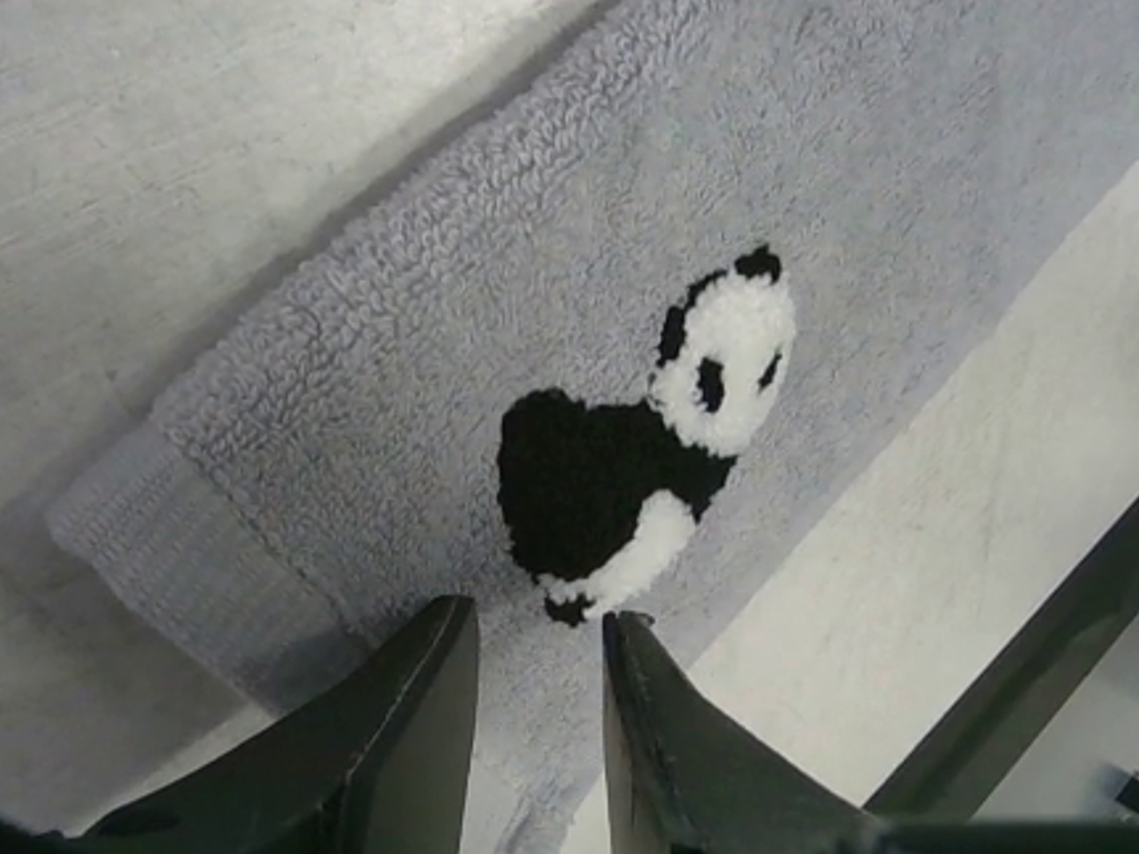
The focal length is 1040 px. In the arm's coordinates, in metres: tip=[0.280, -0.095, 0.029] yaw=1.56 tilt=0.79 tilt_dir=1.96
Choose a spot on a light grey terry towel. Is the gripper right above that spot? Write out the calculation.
Light grey terry towel: at (685, 278)
Spot straight below the gripper: (486, 591)
Error right in the picture ≈ 0.042 m
Error up in the picture ≈ 0.037 m
Picture right, in the arm's axes = (cos(yaw), sin(yaw)) = (cos(1.56), sin(1.56)) = (0.011, 1.000)
Picture up, in the arm's axes = (-sin(yaw), cos(yaw)) = (-1.000, 0.011)
Move = error right · picture right + error up · picture up = 0.042 · (0.011, 1.000) + 0.037 · (-1.000, 0.011) = (-0.037, 0.042) m
Target = tip + move = (0.280, -0.095) + (-0.037, 0.042) = (0.243, -0.053) m
Length of the move = √((-0.037)² + 0.042²) = 0.056 m
Lined up (within 0.02 m)? 0.056 ≥ 0.02, so no
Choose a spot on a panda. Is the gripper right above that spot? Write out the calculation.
Panda: at (609, 485)
Spot straight below the gripper: (486, 591)
Error right in the picture ≈ 0.025 m
Error up in the picture ≈ 0.008 m
Picture right, in the arm's axes = (cos(yaw), sin(yaw)) = (cos(1.56), sin(1.56)) = (0.011, 1.000)
Picture up, in the arm's axes = (-sin(yaw), cos(yaw)) = (-1.000, 0.011)
Move = error right · picture right + error up · picture up = 0.025 · (0.011, 1.000) + 0.008 · (-1.000, 0.011) = (-0.008, 0.025) m
Target = tip + move = (0.280, -0.095) + (-0.008, 0.025) = (0.272, -0.070) m
Length of the move = √((-0.008)² + 0.025²) = 0.026 m
Lined up (within 0.02 m)? 0.026 ≥ 0.02, so no
